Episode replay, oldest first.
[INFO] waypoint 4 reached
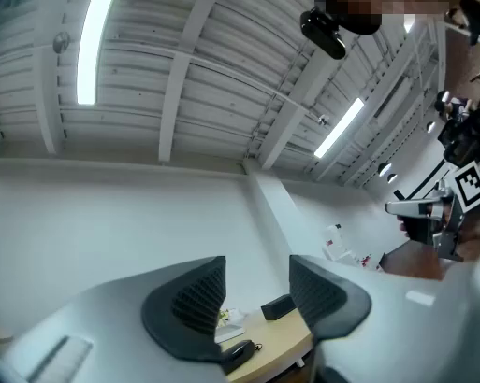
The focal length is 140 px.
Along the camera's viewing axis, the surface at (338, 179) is 4.3 m out.
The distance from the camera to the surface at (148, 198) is 1.5 m.
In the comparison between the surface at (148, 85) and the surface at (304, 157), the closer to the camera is the surface at (148, 85).
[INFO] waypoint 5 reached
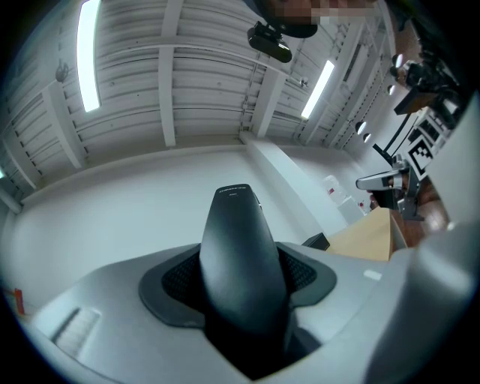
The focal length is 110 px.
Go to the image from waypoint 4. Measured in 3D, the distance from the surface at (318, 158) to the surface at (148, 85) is 3.5 m.
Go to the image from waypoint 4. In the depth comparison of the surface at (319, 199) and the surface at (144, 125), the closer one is the surface at (144, 125).
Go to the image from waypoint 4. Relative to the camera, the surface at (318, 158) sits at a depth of 3.1 m.
